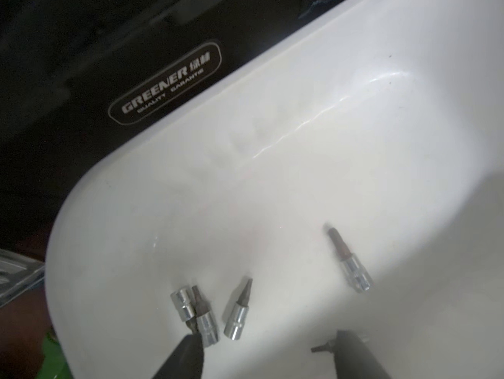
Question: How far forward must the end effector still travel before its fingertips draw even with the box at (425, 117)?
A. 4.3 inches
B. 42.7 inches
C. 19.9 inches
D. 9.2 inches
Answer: A.

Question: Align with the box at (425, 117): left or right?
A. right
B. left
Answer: A.

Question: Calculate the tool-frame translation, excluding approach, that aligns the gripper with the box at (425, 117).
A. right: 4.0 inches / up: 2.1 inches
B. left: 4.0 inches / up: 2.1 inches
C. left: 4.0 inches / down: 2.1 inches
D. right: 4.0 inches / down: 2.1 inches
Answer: A.

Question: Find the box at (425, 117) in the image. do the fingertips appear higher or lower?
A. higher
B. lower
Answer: B.

